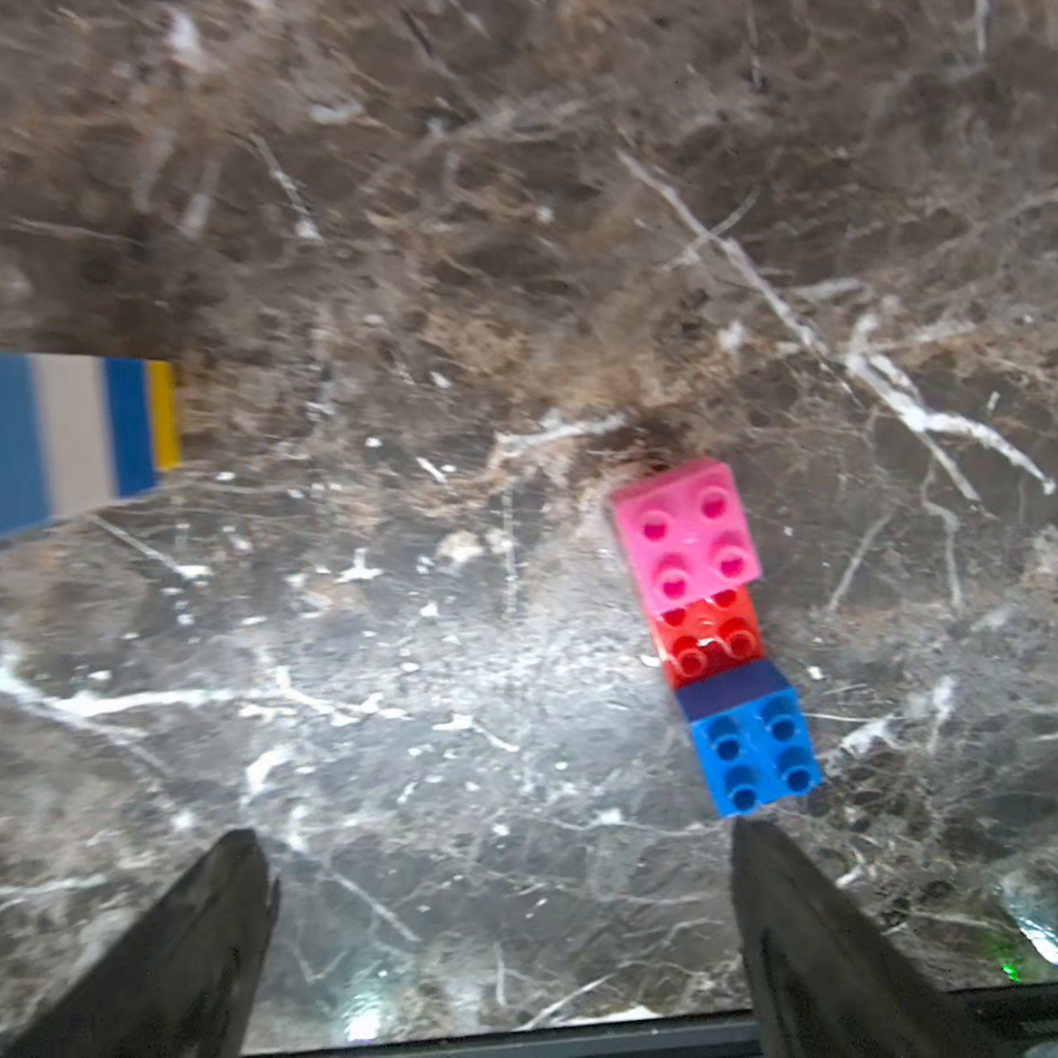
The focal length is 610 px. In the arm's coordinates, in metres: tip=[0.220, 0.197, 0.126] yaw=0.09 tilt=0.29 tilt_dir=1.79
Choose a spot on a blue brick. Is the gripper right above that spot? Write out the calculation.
Blue brick: at (754, 752)
Spot straight below the gripper: (516, 602)
Offset right in the image ≈ 0.071 m
Offset up in the image ≈ -0.029 m
Image right, in the arm's axes = (cos(yaw), sin(yaw)) = (cos(0.09), sin(0.09)) = (0.996, 0.090)
Image up, in the arm's axes = (-sin(yaw), cos(yaw)) = (-0.090, 0.996)
Move = offset right · image right + offset up · image up = 0.071 · (0.996, 0.090) + (-0.029) · (-0.090, 0.996) = (0.073, -0.022) m
New position = tip + move = (0.220, 0.197) + (0.073, -0.022) = (0.293, 0.175) m
Length of the move = √(0.073² + (-0.022)²) = 0.076 m
Lined up (within 0.02 m)? 0.076 ≥ 0.02, so no
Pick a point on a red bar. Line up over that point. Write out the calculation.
Red bar: at (706, 630)
Spot straight below the gripper: (516, 602)
Offset right in the image ≈ 0.060 m
Offset up in the image ≈ -0.001 m
Image right, in the arm's axes = (cos(yaw), sin(yaw)) = (cos(0.09), sin(0.09)) = (0.996, 0.090)
Image up, in the arm's axes = (-sin(yaw), cos(yaw)) = (-0.090, 0.996)
Move = offset right · image right + offset up · image up = 0.060 · (0.996, 0.090) + (-0.001) · (-0.090, 0.996) = (0.060, 0.004) m
New position = tip + move = (0.220, 0.197) + (0.060, 0.004) = (0.280, 0.201) m
Length of the move = √(0.060² + 0.004²) = 0.060 m
Lined up before the move (within 0.02 m)? 0.060 ≥ 0.02, so no
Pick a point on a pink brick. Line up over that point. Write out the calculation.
Pink brick: at (687, 529)
Spot straight below the gripper: (516, 602)
Offset right in the image ≈ 0.047 m
Offset up in the image ≈ 0.033 m
Image right, in the arm's axes = (cos(yaw), sin(yaw)) = (cos(0.09), sin(0.09)) = (0.996, 0.090)
Image up, in the arm's axes = (-sin(yaw), cos(yaw)) = (-0.090, 0.996)
Move = offset right · image right + offset up · image up = 0.047 · (0.996, 0.090) + 0.033 · (-0.090, 0.996) = (0.044, 0.037) m
New position = tip + move = (0.220, 0.197) + (0.044, 0.037) = (0.264, 0.234) m
Length of the move = √(0.044² + 0.037²) = 0.057 m
Lined up before the move (within 0.02 m)? 0.057 ≥ 0.02, so no
